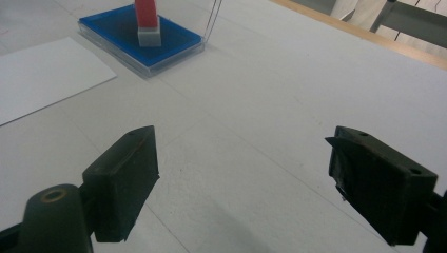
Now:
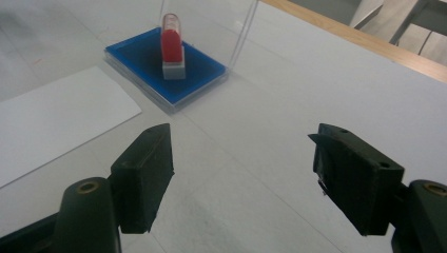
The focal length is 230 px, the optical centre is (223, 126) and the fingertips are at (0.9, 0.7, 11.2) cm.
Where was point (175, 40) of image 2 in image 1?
[150, 6]
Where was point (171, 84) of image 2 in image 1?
[146, 50]
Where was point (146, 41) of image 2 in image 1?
[121, 15]
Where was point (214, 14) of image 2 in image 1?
out of view
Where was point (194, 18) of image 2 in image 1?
out of view
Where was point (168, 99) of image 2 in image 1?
[143, 63]
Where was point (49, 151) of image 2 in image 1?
[15, 110]
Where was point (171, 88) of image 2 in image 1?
[146, 52]
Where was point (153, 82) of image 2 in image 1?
[128, 48]
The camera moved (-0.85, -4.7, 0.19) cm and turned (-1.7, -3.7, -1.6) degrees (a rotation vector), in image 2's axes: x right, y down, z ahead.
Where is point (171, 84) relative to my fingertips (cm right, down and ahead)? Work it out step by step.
Same point in image 1: (146, 50)
Lens distortion: small
Corrected for the turn = (146, 50) rotated by (1.7, 3.7, 1.6) degrees = (164, 42)
Disparity in y = 42 − 84 = -42 px
Pixels from centre = 42 − 126 = -84 px
Depth = (focal length × move down − pixels from centre × move ahead) ÷ disparity = (230 × (-4.7) − (-84) × 0.19) ÷ (-42) = (-1081 − (-15.96)) ÷ (-42) = -1065.04 ÷ (-42) = 25.4 cm
Right of the camera = (x − centre x) × depth ÷ focal length = (171 − 223) × 25.4 ÷ 230 = -5.7 cm
Down from the camera = (y − centre y) × depth ÷ focal length = (84 − 126) × 25.4 ÷ 230 = -4.6 cm
From the fingertips = (right, down, depth) − fingertips = (-5.7, -4.6, 25.4) − (0.9, 0.7, 11.2) = (-6.6, -5.3, 14.2) cm
Would closing now pinch that exact spot? no
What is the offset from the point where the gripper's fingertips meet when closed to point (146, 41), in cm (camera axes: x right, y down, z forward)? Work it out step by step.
Same point in image 1: (121, 15)
Lens distortion: small
Corrected for the turn = (121, 15) rotated by (1.7, 3.7, 1.6) degrees = (140, 7)
Disparity in y = 7 − 41 = -34 px
Pixels from centre = 7 − 126 = -119 px
Depth = (focal length × move down − pixels from centre × move ahead) ÷ disparity = (230 × (-4.7) − (-119) × 0.19) ÷ (-34) = (-1081 − (-22.61)) ÷ (-34) = -1058.39 ÷ (-34) = 31.1 cm
Right of the camera = (x − centre x) × depth ÷ focal length = (146 − 223) × 31.1 ÷ 230 = -10.4 cm
Down from the camera = (y − centre y) × depth ÷ focal length = (41 − 126) × 31.1 ÷ 230 = -11.5 cm
From the fingertips = (right, down, depth) − fingertips = (-10.4, -11.5, 31.1) − (0.9, 0.7, 11.2) = (-11.3, -12.2, 19.9) cm
Would closing now pinch that exact spot? no
